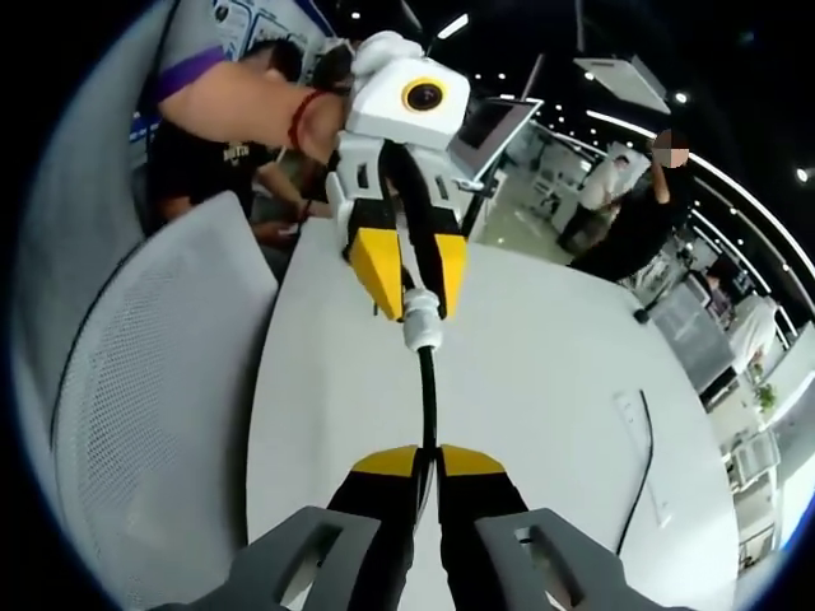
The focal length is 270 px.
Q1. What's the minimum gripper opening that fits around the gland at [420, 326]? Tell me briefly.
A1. Around 1.8 centimeters across.

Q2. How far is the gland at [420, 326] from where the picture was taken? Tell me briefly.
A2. Its depth is about 12.4 centimeters.

